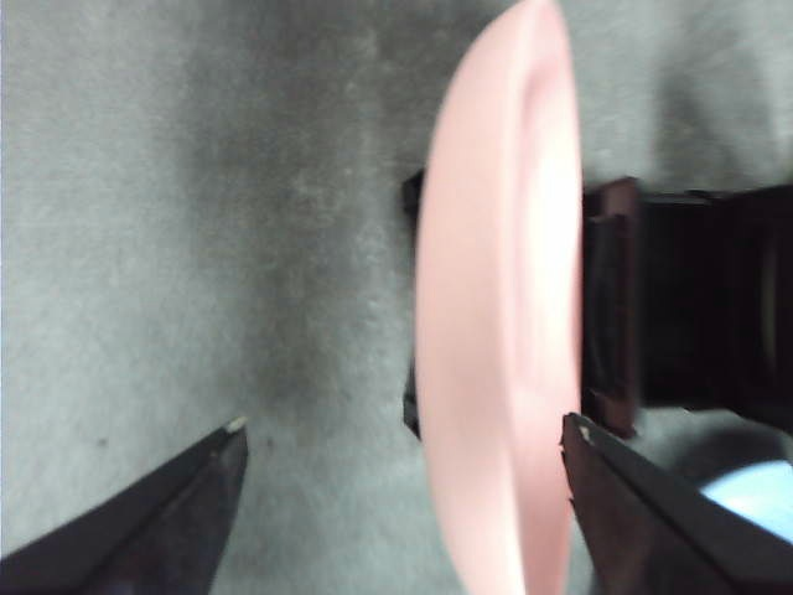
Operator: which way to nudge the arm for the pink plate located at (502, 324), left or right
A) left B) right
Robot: B)
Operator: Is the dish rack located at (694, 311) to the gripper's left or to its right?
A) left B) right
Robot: B)
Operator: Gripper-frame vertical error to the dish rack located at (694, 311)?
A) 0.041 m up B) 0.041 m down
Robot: B)
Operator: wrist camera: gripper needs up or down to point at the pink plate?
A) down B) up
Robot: B)
